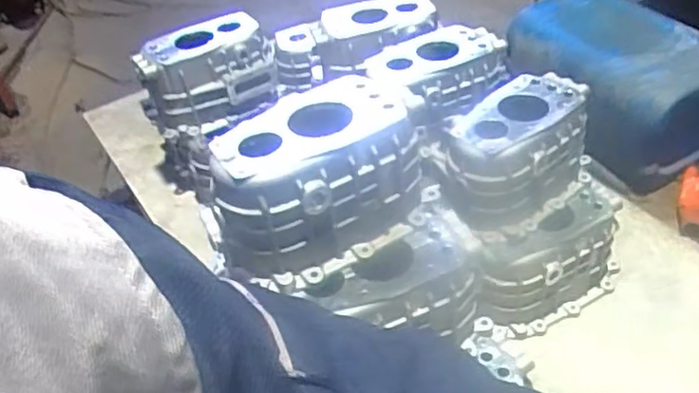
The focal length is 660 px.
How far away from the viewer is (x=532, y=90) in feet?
3.70

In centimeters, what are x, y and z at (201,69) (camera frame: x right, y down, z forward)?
(-30.0, -25.9, 136.0)

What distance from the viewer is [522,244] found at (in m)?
1.06

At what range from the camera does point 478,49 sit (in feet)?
4.17

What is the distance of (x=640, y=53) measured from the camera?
4.508 ft

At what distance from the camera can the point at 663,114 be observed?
131.5 centimetres

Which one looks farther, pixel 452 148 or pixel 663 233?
pixel 663 233

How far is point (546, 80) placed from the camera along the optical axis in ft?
3.79

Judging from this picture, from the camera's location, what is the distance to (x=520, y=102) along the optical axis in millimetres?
1113

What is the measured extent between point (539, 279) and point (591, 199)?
190mm

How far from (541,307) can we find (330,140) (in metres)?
0.54

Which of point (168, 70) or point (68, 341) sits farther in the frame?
point (168, 70)

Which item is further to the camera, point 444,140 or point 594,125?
point 594,125

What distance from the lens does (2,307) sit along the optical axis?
0.604 feet

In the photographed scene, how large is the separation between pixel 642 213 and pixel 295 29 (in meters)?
0.94

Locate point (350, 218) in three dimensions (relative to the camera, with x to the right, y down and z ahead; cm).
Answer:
(0.2, 2.7, 81.7)

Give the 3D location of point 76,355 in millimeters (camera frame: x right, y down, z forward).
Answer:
(-78, 45, 192)

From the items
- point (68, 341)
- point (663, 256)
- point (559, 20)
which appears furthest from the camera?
point (559, 20)

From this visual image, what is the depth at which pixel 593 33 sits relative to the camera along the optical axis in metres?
1.46

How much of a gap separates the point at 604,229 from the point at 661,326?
0.702 feet

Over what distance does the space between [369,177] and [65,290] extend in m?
0.63

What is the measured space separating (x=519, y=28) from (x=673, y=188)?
0.54m

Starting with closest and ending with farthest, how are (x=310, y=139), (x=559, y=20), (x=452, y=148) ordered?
(x=310, y=139) < (x=452, y=148) < (x=559, y=20)
